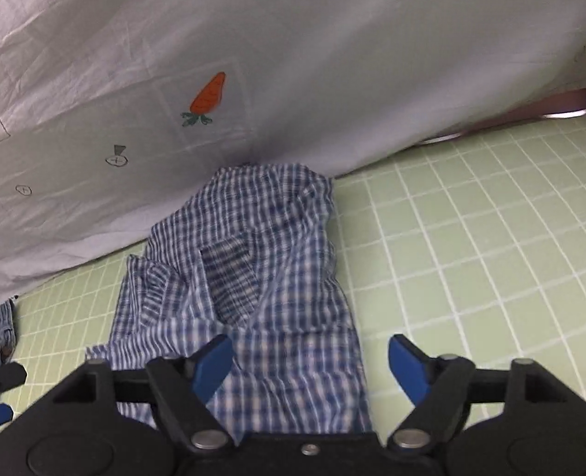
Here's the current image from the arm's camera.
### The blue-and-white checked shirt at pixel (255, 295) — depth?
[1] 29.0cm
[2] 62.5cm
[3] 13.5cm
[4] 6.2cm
1

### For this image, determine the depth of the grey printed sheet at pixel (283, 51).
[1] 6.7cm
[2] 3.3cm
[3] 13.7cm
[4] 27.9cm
4

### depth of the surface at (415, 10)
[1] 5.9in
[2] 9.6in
2

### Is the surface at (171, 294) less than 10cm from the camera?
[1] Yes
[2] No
2

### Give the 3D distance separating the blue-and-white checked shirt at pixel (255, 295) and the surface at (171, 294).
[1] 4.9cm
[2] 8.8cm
2

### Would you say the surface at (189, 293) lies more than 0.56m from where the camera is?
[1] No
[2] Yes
1

